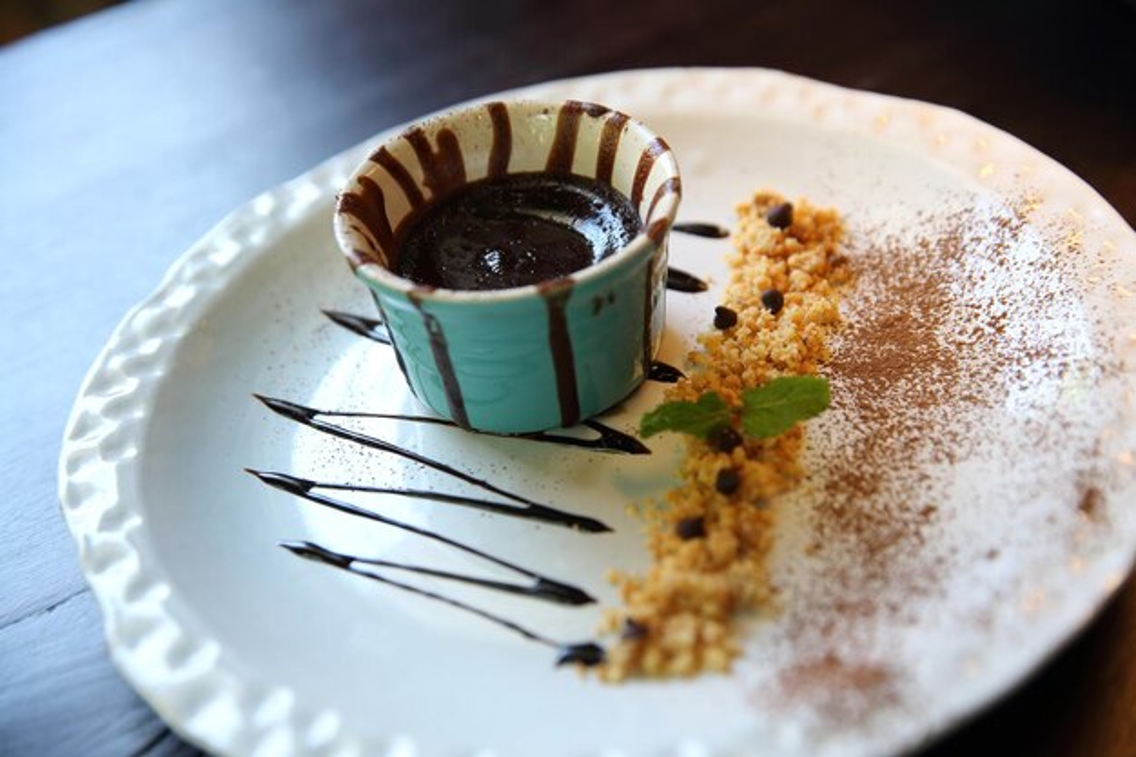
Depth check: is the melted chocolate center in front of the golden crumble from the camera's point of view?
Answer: no
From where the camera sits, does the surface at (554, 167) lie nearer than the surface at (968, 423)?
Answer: no
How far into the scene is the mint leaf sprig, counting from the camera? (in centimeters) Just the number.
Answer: 31.7
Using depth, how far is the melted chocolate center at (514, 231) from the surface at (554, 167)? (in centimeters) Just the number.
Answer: 2.3
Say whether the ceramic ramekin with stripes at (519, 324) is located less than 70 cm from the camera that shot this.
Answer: yes
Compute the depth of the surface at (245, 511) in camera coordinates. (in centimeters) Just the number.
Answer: 33.0
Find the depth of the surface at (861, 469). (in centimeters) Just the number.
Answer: 31.5
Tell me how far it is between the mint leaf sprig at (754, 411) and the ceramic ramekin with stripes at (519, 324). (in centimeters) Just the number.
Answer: 5.5
